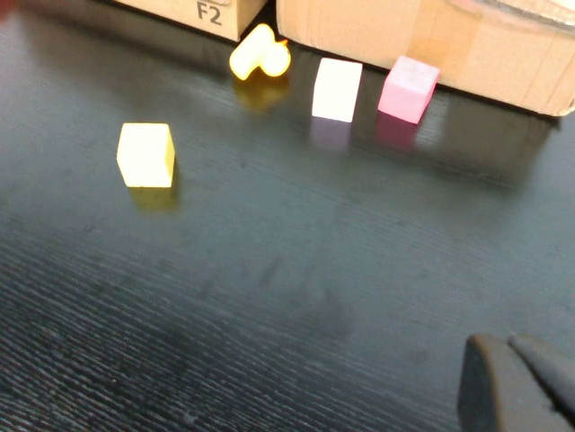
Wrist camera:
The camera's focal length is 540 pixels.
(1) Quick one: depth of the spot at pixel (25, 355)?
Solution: 35.7 cm, roughly.
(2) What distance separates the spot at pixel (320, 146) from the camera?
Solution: Maybe 46.5 cm.
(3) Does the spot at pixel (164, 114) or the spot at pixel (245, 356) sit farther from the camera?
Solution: The spot at pixel (164, 114) is the farther one.
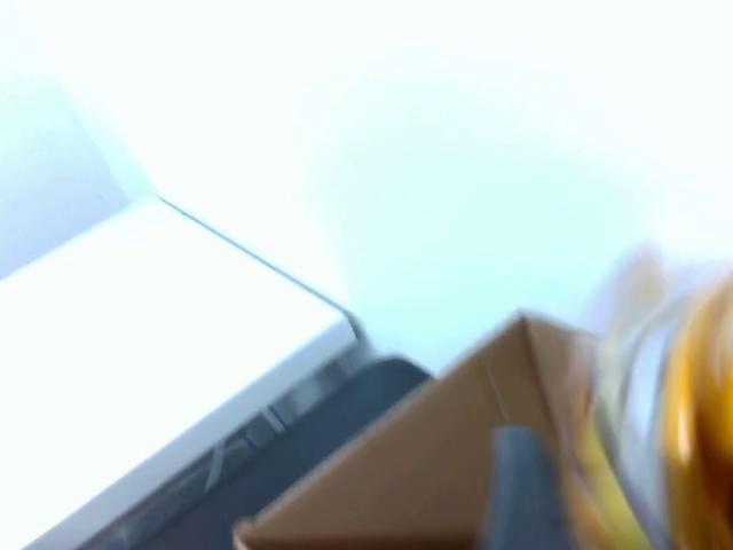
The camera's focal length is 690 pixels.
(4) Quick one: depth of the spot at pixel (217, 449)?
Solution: 62.8 cm, roughly.
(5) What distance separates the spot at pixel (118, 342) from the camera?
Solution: Maybe 77.6 cm.
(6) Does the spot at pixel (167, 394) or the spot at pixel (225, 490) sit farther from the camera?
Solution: The spot at pixel (167, 394) is the farther one.
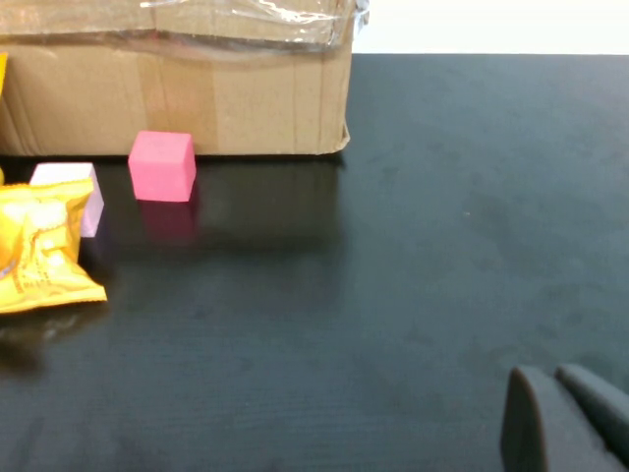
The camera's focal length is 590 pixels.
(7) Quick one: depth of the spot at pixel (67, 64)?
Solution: 40.8 cm, roughly.
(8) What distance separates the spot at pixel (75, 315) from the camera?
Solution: Maybe 35.3 cm.
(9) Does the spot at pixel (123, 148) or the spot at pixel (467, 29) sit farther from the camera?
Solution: The spot at pixel (467, 29) is the farther one.
